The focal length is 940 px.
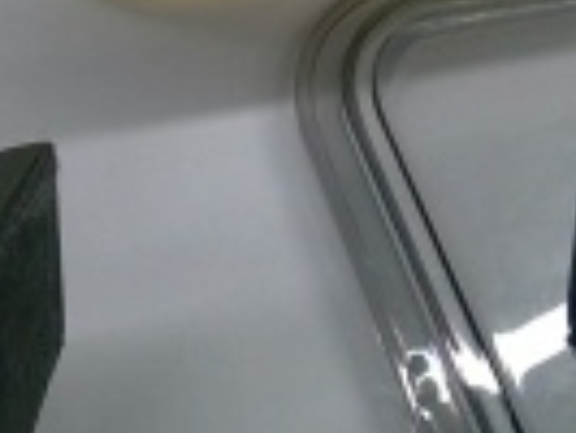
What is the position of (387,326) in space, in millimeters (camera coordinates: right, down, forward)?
(14, 15, 136)

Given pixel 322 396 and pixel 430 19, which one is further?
pixel 430 19

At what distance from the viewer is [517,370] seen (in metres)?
0.137

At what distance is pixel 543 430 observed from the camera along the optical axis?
0.436 feet

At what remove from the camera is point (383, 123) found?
0.504 ft

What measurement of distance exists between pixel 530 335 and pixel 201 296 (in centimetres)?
4.8

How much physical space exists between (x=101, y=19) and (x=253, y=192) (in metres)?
0.041

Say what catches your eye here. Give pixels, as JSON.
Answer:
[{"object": "clear lid", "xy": [387, 266]}]

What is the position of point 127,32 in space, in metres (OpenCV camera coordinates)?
(-0.027, -0.031, 0.155)

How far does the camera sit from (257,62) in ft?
0.509

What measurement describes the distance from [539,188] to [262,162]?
4.5 cm

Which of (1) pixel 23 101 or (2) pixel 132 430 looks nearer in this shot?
(2) pixel 132 430

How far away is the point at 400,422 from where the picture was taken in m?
0.130

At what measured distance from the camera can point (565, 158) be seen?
157mm

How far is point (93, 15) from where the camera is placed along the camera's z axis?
0.510ft

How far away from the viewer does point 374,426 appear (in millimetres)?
129

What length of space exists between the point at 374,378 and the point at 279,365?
1.3cm
